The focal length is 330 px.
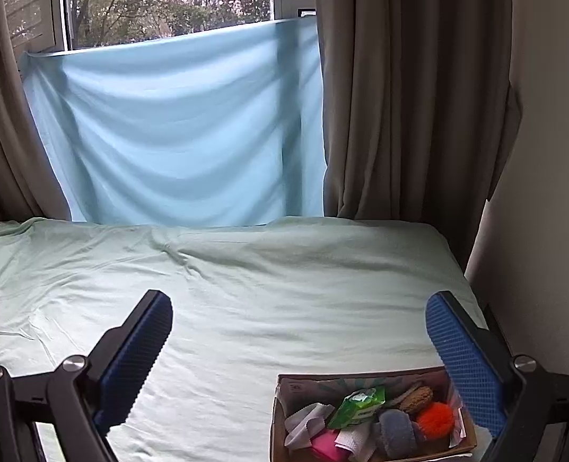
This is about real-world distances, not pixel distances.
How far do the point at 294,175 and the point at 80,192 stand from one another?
96.5 centimetres

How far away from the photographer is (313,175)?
46.02 inches

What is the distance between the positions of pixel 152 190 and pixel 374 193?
2.803ft

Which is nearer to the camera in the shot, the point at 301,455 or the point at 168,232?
the point at 301,455

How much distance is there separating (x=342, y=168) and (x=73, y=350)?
87.6cm

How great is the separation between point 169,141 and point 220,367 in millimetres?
827

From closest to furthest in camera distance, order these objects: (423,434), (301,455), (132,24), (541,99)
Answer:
(423,434) → (301,455) → (541,99) → (132,24)

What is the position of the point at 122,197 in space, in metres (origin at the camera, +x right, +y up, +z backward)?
(-0.691, 0.129, -1.256)

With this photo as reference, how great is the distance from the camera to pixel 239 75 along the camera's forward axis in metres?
0.969

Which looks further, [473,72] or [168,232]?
[168,232]

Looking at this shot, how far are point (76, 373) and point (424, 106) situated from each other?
949 millimetres

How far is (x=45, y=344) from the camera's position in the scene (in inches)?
25.40

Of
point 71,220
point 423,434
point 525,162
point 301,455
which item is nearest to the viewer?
point 423,434

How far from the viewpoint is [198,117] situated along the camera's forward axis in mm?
1057

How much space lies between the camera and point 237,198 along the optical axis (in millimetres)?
1234

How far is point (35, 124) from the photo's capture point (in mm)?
984

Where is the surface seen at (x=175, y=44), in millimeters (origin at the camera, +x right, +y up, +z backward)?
(-375, 617, -915)

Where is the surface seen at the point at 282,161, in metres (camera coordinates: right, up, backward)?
(-0.008, 0.245, -1.140)

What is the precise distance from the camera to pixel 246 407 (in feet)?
1.837

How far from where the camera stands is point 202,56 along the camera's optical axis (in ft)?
3.075

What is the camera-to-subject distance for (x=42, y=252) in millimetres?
949

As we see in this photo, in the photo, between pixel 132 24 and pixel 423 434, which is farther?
pixel 132 24

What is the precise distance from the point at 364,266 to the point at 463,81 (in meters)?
0.603
